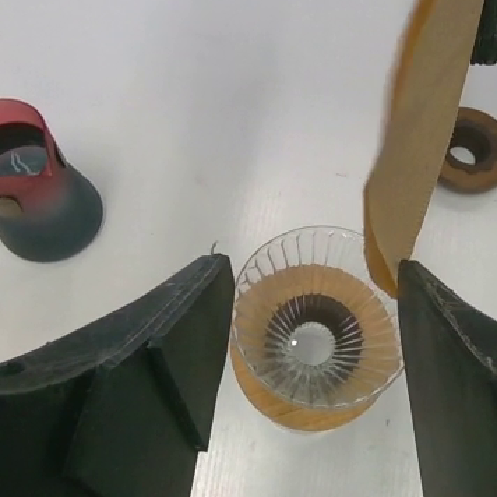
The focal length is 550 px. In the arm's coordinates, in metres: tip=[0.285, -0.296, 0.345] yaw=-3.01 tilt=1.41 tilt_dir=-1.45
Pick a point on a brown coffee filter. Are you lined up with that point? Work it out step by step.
Brown coffee filter: pixel (440, 32)
Going straight down, the gripper lands at: (291, 392)
Error right in the image: about 0.025 m
Error up in the image: about 0.037 m
Image right, in the arm's axes = (cos(yaw), sin(yaw)) = (cos(-3.01), sin(-3.01)) = (-0.991, -0.131)
Image up, in the arm's axes = (-sin(yaw), cos(yaw)) = (0.131, -0.991)
Move = error right * image right + error up * image up = 0.025 * (-0.991, -0.131) + 0.037 * (0.131, -0.991) = (-0.020, -0.040) m
New position = tip + move = (0.285, -0.296) + (-0.020, -0.040) = (0.265, -0.336) m
Length of the move = sqrt((-0.020)^2 + (-0.040)^2) = 0.045 m
Lined up (within 0.02 m)? 0.045 >= 0.02, so no
